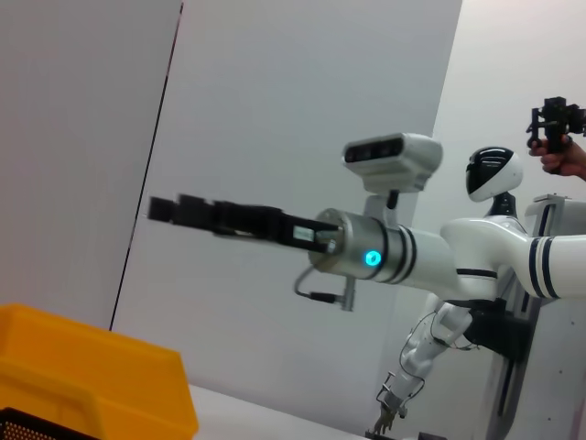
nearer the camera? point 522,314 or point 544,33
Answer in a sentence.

It looks like point 522,314 is nearer.

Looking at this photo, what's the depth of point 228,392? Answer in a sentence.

It's about 80.8 cm away.

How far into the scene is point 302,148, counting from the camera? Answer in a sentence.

I'd estimate 80.0 cm.

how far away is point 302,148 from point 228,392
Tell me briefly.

36.8 cm

